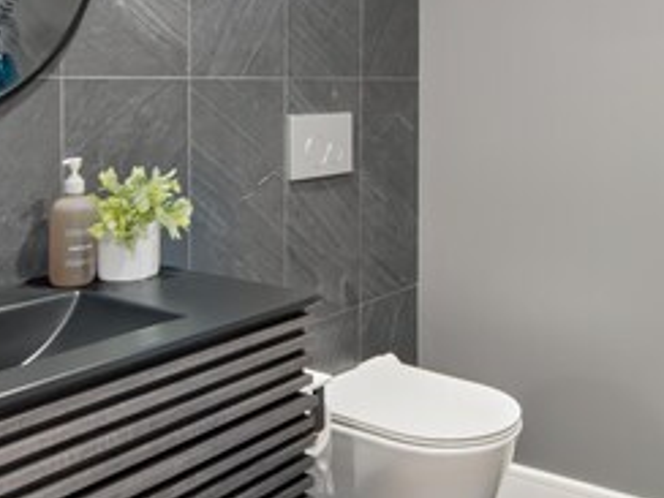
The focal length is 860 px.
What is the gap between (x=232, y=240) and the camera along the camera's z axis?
6.76 ft

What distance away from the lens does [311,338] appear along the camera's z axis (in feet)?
7.49

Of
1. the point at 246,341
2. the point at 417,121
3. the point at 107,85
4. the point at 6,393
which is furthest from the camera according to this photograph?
the point at 417,121

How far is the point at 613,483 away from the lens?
2.39 metres

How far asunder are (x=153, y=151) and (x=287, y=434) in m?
0.70

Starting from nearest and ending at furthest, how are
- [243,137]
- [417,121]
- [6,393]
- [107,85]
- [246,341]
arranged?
[6,393], [246,341], [107,85], [243,137], [417,121]

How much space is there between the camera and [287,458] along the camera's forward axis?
152 centimetres

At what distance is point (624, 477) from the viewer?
7.79 ft

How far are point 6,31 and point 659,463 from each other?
1906mm

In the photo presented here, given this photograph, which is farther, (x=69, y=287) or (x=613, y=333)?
(x=613, y=333)

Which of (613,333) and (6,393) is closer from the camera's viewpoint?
(6,393)

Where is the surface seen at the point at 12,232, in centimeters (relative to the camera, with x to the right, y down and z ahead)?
(-59, -4, 162)

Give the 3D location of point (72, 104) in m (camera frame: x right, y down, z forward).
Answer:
(-0.51, -0.29, 1.69)

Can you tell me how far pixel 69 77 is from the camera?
1.67 m

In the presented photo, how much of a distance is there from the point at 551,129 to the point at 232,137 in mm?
914

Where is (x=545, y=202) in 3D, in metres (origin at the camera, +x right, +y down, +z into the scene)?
(0.61, -0.14, 2.40)

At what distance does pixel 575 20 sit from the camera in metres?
2.27

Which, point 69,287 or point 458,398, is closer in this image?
point 69,287

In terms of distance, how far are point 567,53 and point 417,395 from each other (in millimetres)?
1008

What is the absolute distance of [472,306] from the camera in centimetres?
259

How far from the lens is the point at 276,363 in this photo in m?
1.48

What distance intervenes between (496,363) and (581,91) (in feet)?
2.75

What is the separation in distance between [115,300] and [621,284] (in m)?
1.38
